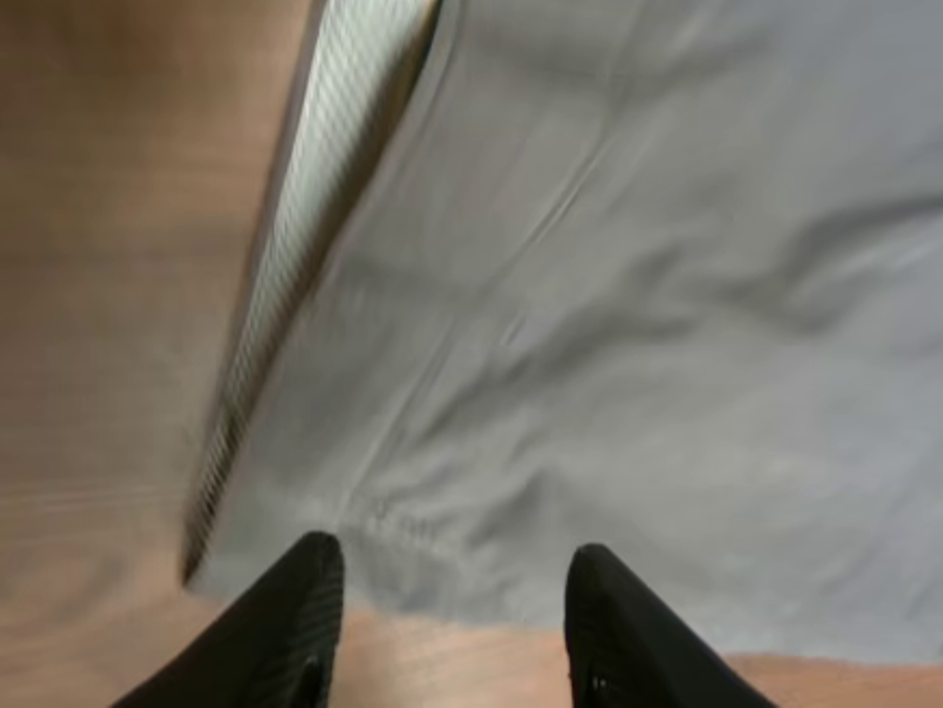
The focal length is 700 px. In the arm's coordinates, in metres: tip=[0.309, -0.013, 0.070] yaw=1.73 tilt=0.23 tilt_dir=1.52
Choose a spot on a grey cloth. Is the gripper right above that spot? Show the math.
Grey cloth: pixel (723, 320)
Spot straight below the gripper: (381, 304)
Gap right in the image: about 0.093 m
Gap up in the image: about -0.015 m
Image right, in the arm's axes = (cos(yaw), sin(yaw)) = (cos(1.73), sin(1.73)) = (-0.159, 0.987)
Image up, in the arm's axes = (-sin(yaw), cos(yaw)) = (-0.987, -0.159)
Move = gap right * image right + gap up * image up = 0.093 * (-0.159, 0.987) + (-0.015) * (-0.987, -0.159) = (0.000, 0.094) m
Target = tip + move = (0.309, -0.013) + (0.000, 0.094) = (0.309, 0.081) m
Distance to move = sqrt(0.000^2 + 0.094^2) = 0.094 m
Lined up (within 0.02 m)? 0.094 >= 0.02, so no
